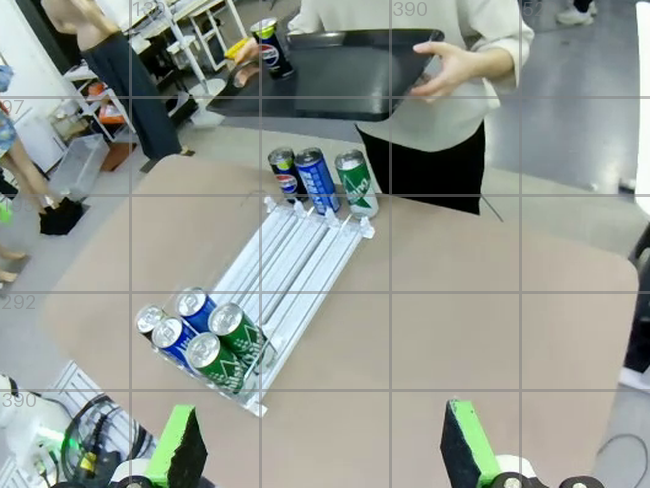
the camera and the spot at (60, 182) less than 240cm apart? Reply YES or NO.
NO
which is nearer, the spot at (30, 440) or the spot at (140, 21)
The spot at (30, 440)
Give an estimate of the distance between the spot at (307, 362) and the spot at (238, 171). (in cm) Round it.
~54cm
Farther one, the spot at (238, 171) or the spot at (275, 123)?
The spot at (275, 123)
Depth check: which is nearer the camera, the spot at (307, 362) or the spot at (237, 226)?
The spot at (307, 362)
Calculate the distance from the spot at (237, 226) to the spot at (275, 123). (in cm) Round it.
~208cm
